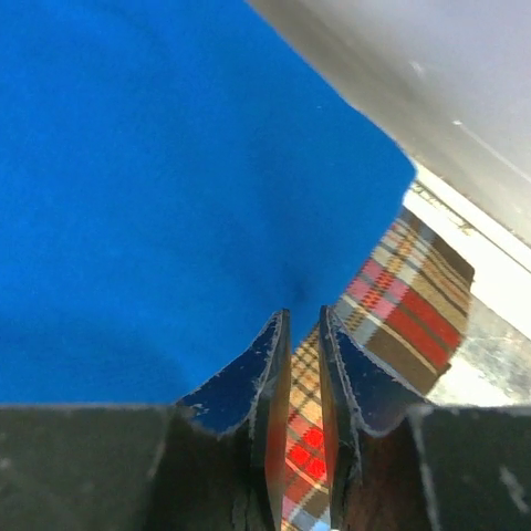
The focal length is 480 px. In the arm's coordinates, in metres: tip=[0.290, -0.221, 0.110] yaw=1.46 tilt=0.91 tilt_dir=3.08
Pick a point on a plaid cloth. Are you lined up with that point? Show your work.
Plaid cloth: pixel (401, 306)
Spot straight below the gripper: (310, 314)
Gap right in the image ≈ 0.036 m
Gap up in the image ≈ 0.001 m
Image right, in the arm's axes = (cos(yaw), sin(yaw)) = (cos(1.46), sin(1.46)) = (0.111, 0.994)
Image up, in the arm's axes = (-sin(yaw), cos(yaw)) = (-0.994, 0.111)
Move = gap right · image right + gap up · image up = 0.036 · (0.111, 0.994) + 0.001 · (-0.994, 0.111) = (0.003, 0.036) m
New position = tip + move = (0.290, -0.221) + (0.003, 0.036) = (0.293, -0.185) m
Length of the move = √(0.003² + 0.036²) = 0.036 m
Lined up (within 0.02 m)? 0.036 ≥ 0.02, so no
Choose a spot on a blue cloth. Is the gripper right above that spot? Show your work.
Blue cloth: pixel (124, 187)
Spot straight below the gripper: (310, 314)
Gap right in the image ≈ -0.063 m
Gap up in the image ≈ 0.045 m
Image right, in the arm's axes = (cos(yaw), sin(yaw)) = (cos(1.46), sin(1.46)) = (0.111, 0.994)
Image up, in the arm's axes = (-sin(yaw), cos(yaw)) = (-0.994, 0.111)
Move = gap right · image right + gap up · image up = -0.063 · (0.111, 0.994) + 0.045 · (-0.994, 0.111) = (-0.052, -0.058) m
New position = tip + move = (0.290, -0.221) + (-0.052, -0.058) = (0.238, -0.279) m
Length of the move = √((-0.052)² + (-0.058)²) = 0.078 m
Lined up (within 0.02 m)? 0.078 ≥ 0.02, so no
